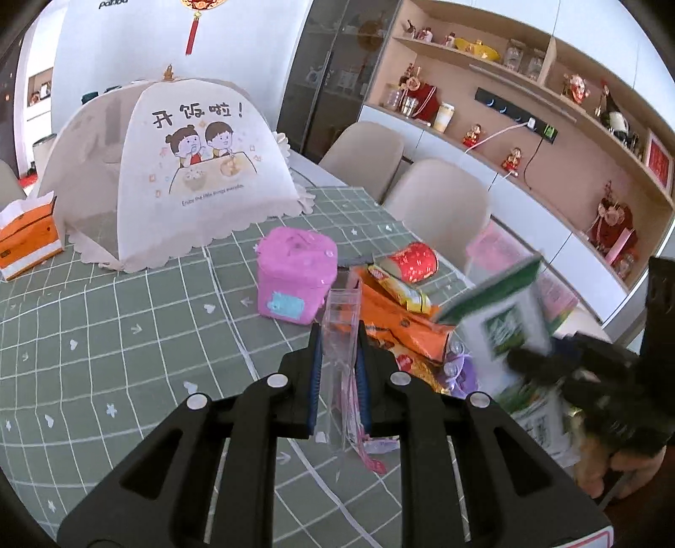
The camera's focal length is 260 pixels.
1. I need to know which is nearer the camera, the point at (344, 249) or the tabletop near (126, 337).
the tabletop near (126, 337)
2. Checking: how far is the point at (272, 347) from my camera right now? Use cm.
approximately 28.3 cm
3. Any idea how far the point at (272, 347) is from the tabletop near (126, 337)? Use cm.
approximately 18.3 cm
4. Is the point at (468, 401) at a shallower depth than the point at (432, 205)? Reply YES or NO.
YES
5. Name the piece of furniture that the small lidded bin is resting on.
A table with a checked cover
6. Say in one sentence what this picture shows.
The picture shows black grippers over a dining table with colourful packages, a small pink bin and a cartoon-printed food cover, in a room with decorated shelves.
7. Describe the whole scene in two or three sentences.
A table with a grey-green checked cover holds a small pink bin, a pile of colourful packages and a white food cover decorated with two cartoon children. Black gripper jaws reach in from the bottom, and another black gripper is at the right next to a green and white packet. Behind the table are beige chairs and a wall unit with shelves of ornaments, bottles and jars.
